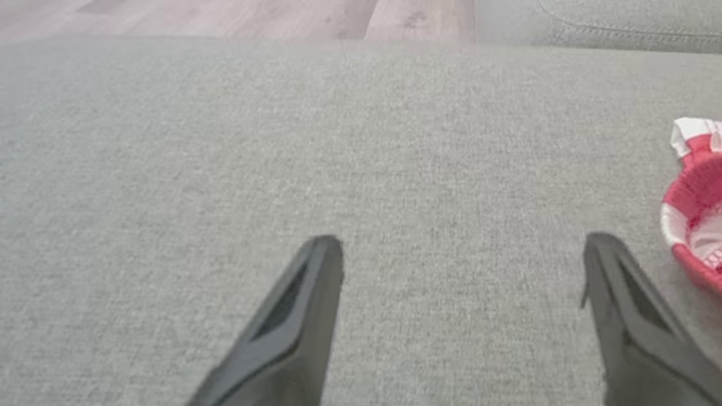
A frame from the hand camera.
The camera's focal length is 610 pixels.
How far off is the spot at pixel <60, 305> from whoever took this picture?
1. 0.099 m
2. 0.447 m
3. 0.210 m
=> 3
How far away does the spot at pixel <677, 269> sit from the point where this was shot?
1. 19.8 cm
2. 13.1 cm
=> 1
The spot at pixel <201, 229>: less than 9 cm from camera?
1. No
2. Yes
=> 1
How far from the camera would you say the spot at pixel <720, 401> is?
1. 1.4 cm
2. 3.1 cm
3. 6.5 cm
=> 3
